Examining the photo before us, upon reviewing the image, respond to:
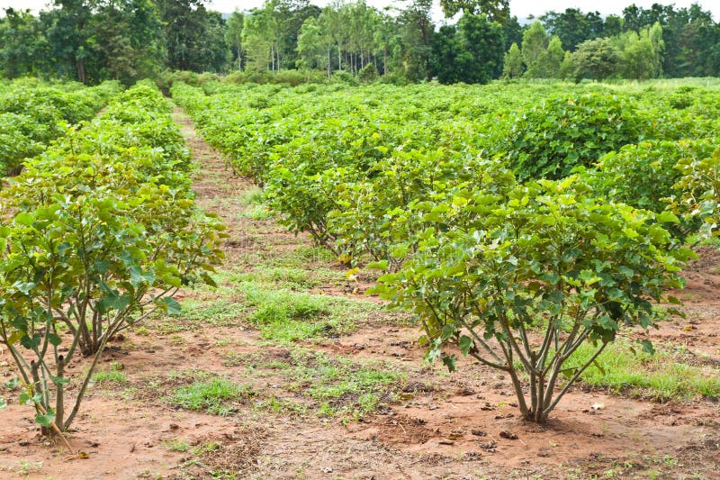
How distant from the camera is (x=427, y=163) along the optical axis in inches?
249

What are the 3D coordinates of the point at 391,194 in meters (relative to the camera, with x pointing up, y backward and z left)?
(0.42, -6.62, -0.29)

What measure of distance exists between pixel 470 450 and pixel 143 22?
55825mm

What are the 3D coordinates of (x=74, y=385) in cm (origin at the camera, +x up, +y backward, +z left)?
(-94, -464, 185)

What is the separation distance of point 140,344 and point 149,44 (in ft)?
180

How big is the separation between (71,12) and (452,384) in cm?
5253

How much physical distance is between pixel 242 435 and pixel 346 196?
322cm

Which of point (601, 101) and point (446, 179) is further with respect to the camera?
point (601, 101)

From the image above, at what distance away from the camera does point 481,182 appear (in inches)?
224

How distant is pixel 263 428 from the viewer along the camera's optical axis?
413 centimetres

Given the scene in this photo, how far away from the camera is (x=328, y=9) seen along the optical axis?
7381cm

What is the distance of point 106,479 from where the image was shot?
3.44 metres

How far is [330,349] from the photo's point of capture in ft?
18.3

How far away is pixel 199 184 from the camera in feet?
49.2

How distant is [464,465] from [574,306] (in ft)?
3.27

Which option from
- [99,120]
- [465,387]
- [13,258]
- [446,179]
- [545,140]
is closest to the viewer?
[13,258]

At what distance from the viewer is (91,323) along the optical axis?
5.94 m

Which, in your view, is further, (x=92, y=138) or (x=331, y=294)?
(x=92, y=138)

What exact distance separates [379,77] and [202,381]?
170 feet

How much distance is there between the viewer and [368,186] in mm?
6559

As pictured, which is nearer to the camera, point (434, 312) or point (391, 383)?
point (434, 312)

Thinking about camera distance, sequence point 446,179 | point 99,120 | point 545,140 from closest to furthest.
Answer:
1. point 446,179
2. point 545,140
3. point 99,120

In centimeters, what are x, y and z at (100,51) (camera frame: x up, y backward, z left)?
(1360, -5184, 1877)
